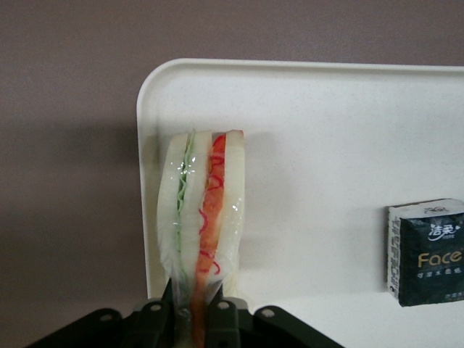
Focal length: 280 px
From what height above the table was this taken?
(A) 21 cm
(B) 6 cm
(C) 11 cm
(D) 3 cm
(A)
